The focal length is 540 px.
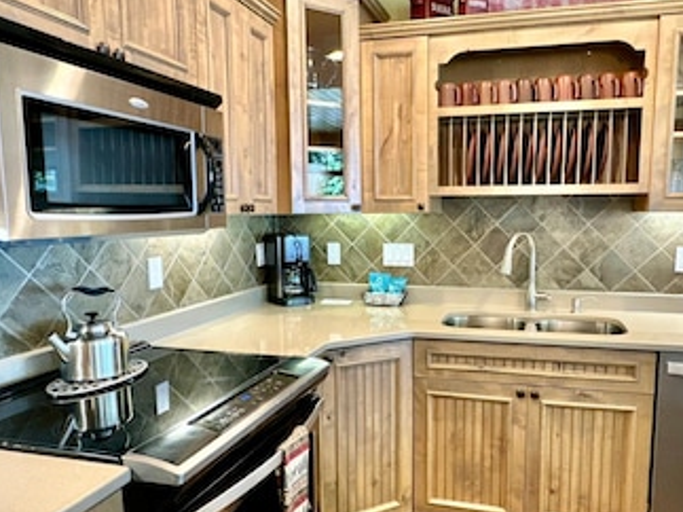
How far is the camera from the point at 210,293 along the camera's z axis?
97.6 inches

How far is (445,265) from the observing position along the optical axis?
274 cm

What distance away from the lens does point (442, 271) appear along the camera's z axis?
275cm

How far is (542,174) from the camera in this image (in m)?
2.39

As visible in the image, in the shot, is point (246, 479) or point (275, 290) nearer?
point (246, 479)

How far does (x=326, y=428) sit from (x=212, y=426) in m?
0.85

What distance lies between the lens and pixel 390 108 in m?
2.52

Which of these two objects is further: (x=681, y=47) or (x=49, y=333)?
(x=681, y=47)

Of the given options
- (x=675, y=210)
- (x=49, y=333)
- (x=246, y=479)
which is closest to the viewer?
(x=246, y=479)

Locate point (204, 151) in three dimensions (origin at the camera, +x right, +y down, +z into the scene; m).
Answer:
(-0.40, -0.31, 1.71)

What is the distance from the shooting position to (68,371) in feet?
5.17

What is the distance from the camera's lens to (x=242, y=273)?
2.71m

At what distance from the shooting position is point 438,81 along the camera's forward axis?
260 cm

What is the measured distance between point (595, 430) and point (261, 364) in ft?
4.34

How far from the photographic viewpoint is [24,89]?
118cm

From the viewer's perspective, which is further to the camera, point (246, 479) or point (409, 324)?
point (409, 324)

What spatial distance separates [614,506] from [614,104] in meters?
1.66

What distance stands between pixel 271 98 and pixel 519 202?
126 centimetres

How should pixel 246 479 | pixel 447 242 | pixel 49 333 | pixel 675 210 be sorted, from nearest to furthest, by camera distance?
pixel 246 479
pixel 49 333
pixel 675 210
pixel 447 242

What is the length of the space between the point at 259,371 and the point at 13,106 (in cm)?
91

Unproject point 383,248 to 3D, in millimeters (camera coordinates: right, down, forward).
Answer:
(242, -30, 2832)

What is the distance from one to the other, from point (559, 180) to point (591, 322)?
67 centimetres

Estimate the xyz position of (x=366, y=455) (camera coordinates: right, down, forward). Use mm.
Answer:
(116, 822, 2164)
